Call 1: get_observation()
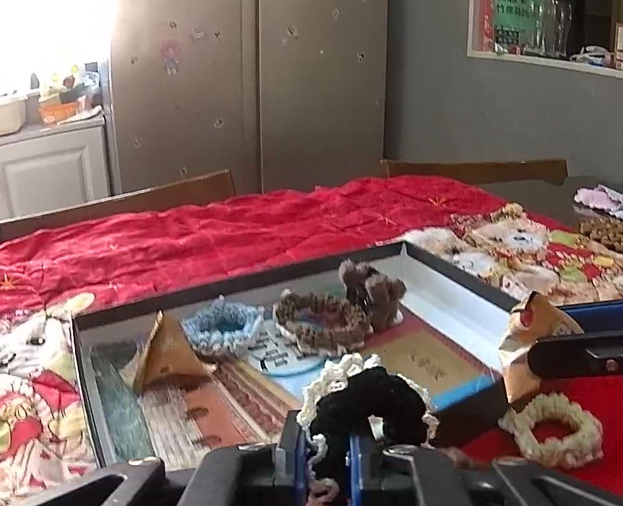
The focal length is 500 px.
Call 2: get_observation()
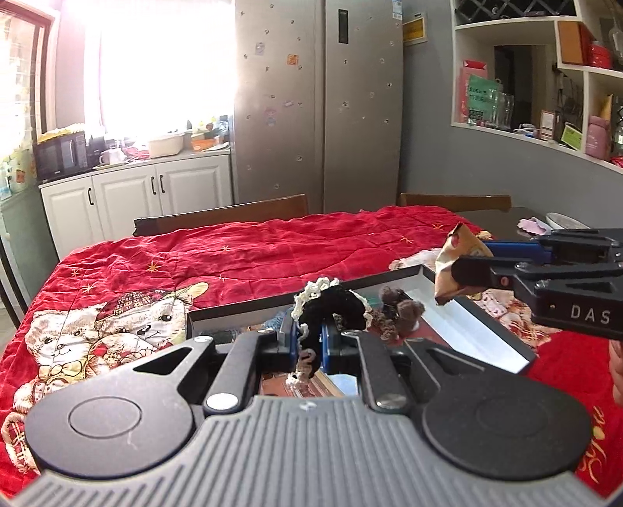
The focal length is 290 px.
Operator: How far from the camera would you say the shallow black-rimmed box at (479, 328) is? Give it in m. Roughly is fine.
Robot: About 0.3 meters
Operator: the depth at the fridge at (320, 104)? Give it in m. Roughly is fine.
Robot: About 1.3 meters
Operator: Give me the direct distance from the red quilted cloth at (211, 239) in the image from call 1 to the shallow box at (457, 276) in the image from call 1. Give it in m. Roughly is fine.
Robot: About 0.3 meters
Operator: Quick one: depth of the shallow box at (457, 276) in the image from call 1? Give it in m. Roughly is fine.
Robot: About 0.4 meters
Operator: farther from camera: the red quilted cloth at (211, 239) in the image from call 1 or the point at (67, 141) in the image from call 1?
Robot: The point at (67, 141) in the image from call 1
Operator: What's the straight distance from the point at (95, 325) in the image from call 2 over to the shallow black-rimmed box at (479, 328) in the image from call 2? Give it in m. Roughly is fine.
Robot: About 0.5 meters
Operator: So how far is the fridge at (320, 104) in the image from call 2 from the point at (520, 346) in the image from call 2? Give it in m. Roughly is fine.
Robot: About 1.4 meters
